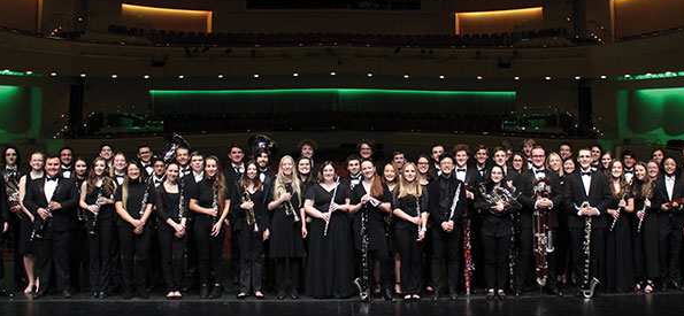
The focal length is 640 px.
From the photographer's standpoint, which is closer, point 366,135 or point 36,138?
point 36,138

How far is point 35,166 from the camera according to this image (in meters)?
7.14

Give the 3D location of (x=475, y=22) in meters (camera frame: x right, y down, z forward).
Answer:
(5.41, -5.50, 25.65)

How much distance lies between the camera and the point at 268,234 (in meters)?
7.01

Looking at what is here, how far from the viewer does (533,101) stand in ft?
78.0

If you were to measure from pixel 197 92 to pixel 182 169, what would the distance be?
17366 millimetres

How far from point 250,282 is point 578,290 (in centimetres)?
362

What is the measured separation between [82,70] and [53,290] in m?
14.5

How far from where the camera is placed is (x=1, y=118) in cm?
2031

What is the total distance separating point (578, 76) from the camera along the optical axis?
2080 centimetres

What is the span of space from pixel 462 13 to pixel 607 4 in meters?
5.63

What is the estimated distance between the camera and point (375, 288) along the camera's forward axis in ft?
23.5

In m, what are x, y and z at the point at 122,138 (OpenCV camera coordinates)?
(-6.48, -0.58, 18.97)

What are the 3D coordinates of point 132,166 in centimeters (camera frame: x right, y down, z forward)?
(-225, 9, 693)

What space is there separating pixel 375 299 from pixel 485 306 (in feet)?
3.84

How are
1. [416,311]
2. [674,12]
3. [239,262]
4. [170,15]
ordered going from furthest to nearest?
[170,15]
[674,12]
[239,262]
[416,311]

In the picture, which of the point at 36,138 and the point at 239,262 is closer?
the point at 239,262

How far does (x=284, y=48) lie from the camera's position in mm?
21783

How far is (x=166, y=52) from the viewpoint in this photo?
21.4 metres

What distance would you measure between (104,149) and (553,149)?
14.2 metres

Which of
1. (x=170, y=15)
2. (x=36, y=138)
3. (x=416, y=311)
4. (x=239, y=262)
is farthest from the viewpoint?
(x=170, y=15)

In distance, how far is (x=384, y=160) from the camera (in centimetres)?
1965

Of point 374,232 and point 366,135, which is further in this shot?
point 366,135
